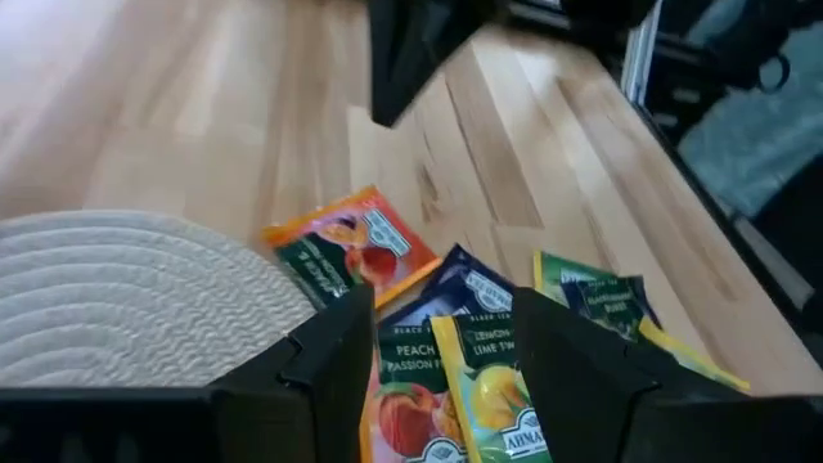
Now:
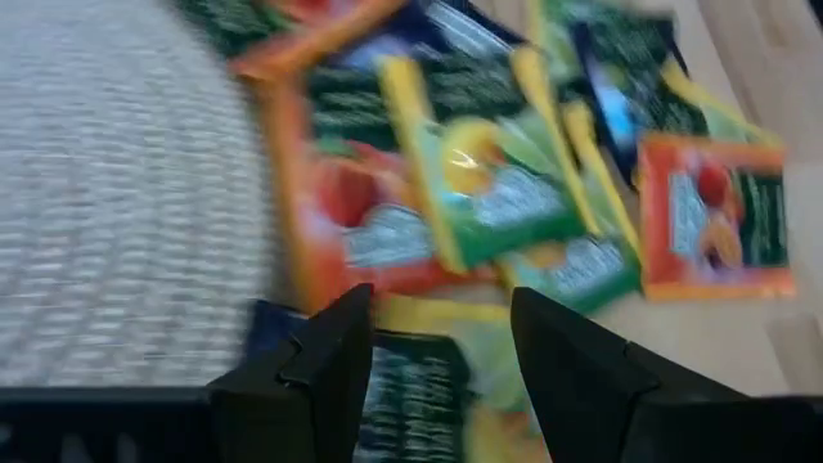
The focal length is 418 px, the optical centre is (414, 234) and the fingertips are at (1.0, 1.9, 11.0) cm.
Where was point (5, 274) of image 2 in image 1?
out of view
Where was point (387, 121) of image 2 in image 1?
[438, 368]
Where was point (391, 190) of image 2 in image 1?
[439, 425]
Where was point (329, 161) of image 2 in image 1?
[396, 399]
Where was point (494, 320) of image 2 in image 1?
out of view
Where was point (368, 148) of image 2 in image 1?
[424, 390]
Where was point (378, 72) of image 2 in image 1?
[431, 328]
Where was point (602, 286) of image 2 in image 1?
out of view
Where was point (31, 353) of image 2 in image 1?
out of view
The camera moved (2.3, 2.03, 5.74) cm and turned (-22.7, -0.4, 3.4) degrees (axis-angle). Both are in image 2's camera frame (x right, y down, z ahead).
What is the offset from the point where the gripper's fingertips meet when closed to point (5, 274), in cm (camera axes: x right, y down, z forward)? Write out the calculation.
In image 1: out of view, so can't triangulate
Depth: about 10.5 cm
Right of the camera = (x - centre x) * depth / focal length = (5 - 414) * 10.5 / 418 = -10.3 cm
Down from the camera = (y - centre y) * depth / focal length = (274 - 234) * 10.5 / 418 = 1.0 cm
From the fingertips = (right, down, depth) - fingertips = (-10.3, 1.0, 10.5) - (1.0, 1.9, 11.0) = (-11.3, -0.9, -0.5) cm
If I closed now, would that point be between the fingertips? no
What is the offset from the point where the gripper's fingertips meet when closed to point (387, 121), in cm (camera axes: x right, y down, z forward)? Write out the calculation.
In image 1: (438, 368)
Lens distortion: small
Corrected for the turn = (438, 368) rotated by (22.7, 0.4, -3.4) degrees = (443, 196)
Parallax in y = 196 - 121 = 75 px
Pixels from centre = 196 - 234 = -38 px
Depth = (focal length * move down - pixels from centre * move ahead) / parallax = (418 * 2.03 - (-38) * 5.74) / 75 = (848.54 - (-218.12)) / 75 = 1066.66 / 75 = 14.2 cm
Right of the camera = (x - centre x) * depth / focal length = (387 - 414) * 14.2 / 418 = -0.9 cm
Down from the camera = (y - centre y) * depth / focal length = (121 - 234) * 14.2 / 418 = -3.8 cm
From the fingertips = (right, down, depth) - fingertips = (-0.9, -3.8, 14.2) - (1.0, 1.9, 11.0) = (-1.9, -5.7, 3.2) cm
If I closed now, would that point be between the fingertips? no
